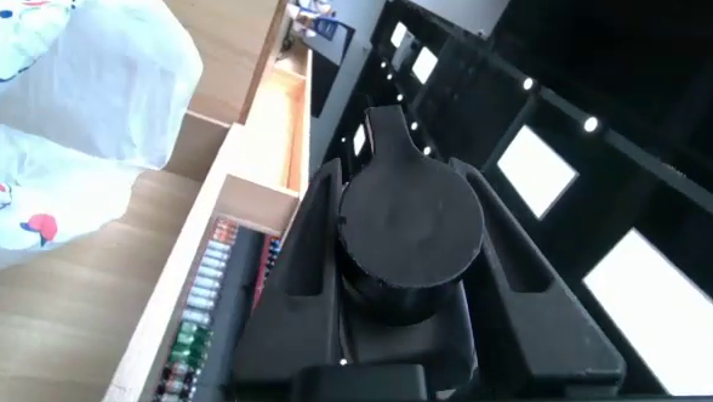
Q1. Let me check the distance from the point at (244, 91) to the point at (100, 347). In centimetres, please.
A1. 49.5 centimeters

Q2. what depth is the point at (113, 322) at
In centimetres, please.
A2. 54.0 centimeters

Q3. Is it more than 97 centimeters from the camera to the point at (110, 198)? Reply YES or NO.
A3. NO

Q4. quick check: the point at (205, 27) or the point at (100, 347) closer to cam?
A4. the point at (100, 347)

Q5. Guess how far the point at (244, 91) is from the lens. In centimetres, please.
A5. 77.2 centimeters

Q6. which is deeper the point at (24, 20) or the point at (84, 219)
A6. the point at (84, 219)

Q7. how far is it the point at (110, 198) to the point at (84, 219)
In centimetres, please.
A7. 8.4 centimeters

